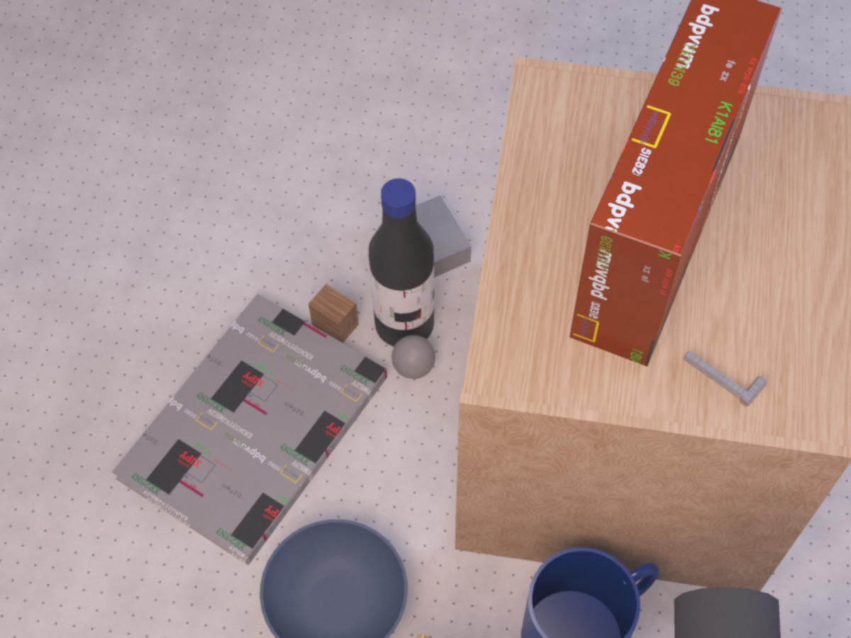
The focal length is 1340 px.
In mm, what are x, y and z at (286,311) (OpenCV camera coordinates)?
(-138, -7, 1329)

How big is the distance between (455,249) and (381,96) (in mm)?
233

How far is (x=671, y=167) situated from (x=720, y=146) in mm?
37

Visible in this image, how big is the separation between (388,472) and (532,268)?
340mm

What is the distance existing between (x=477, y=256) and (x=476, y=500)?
34.3 cm

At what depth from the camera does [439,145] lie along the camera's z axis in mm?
1445

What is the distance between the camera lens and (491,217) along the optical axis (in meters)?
1.024

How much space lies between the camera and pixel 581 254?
1.007 metres

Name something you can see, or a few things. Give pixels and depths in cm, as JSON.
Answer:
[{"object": "hex key", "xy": [726, 382], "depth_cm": 94.6}, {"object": "bottle", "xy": [401, 267], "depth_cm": 119.8}]

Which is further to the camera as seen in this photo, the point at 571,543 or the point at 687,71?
the point at 571,543

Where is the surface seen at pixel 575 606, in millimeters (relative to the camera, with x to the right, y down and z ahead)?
(134, 257, 1197)

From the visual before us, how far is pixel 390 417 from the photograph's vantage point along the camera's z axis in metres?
1.292

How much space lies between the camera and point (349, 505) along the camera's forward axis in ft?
4.097

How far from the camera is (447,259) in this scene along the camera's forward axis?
134.9cm

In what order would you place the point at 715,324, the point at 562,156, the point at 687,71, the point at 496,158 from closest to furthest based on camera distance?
the point at 687,71, the point at 715,324, the point at 562,156, the point at 496,158

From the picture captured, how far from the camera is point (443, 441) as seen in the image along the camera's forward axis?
127.9 centimetres

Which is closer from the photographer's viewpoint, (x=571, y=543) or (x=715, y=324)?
(x=715, y=324)

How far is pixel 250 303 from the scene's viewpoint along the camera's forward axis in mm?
1334
